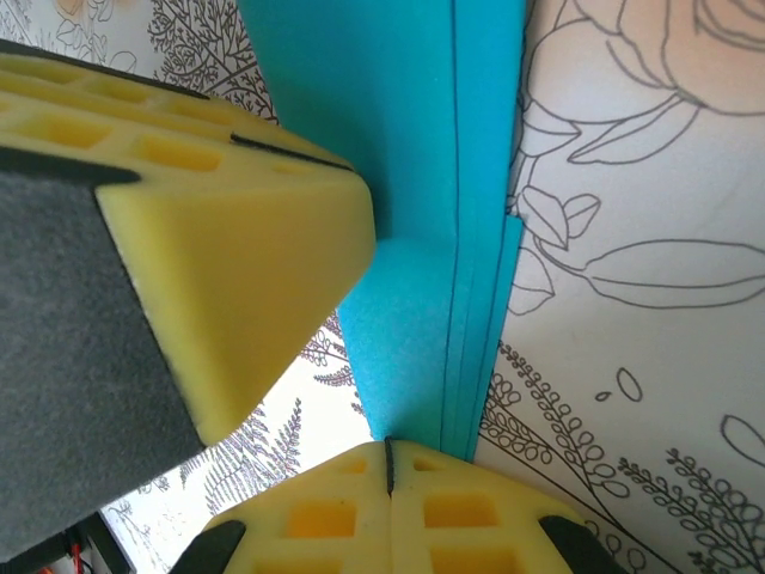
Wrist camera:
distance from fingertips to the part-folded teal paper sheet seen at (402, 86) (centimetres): 7.0
